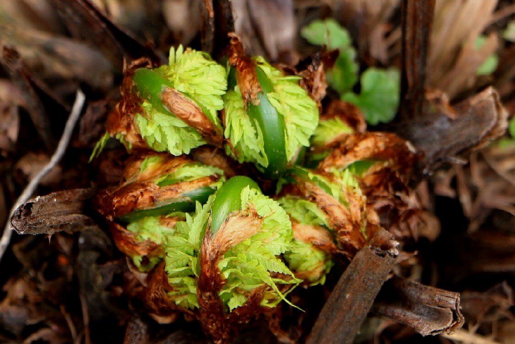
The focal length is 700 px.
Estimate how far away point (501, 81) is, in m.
0.29
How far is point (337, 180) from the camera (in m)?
0.21
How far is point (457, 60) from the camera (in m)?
0.28
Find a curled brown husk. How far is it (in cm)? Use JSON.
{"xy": [146, 187], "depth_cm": 20.1}
